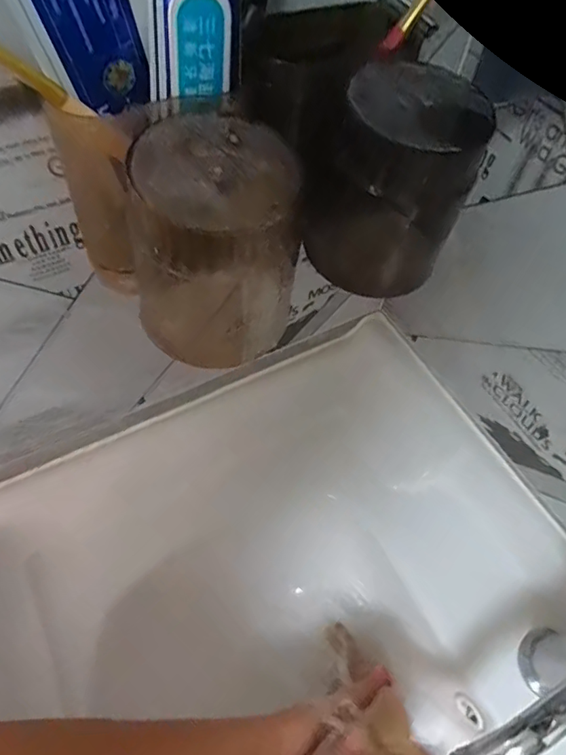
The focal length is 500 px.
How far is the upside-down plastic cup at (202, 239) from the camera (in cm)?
23.3
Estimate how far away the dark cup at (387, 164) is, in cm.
26.7
